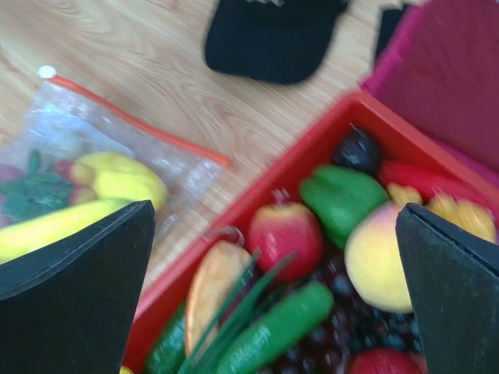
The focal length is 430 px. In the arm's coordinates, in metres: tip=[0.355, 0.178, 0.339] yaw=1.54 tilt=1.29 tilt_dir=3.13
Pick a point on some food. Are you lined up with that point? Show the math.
Food: pixel (283, 231)
Where the gripper would land if lowered vertically: (299, 289)
Offset right in the image ≈ -0.014 m
Offset up in the image ≈ 0.054 m
Image right, in the arm's axes = (cos(yaw), sin(yaw)) = (cos(1.54), sin(1.54)) = (0.031, 1.000)
Image up, in the arm's axes = (-sin(yaw), cos(yaw)) = (-1.000, 0.031)
Move = offset right × image right + offset up × image up = -0.014 × (0.031, 1.000) + 0.054 × (-1.000, 0.031) = (-0.054, -0.012) m
Goal = tip + move = (0.355, 0.178) + (-0.054, -0.012) = (0.301, 0.166) m
Length of the move = √((-0.054)² + (-0.012)²) = 0.055 m
Lined up (within 0.02 m)? 0.055 ≥ 0.02, so no
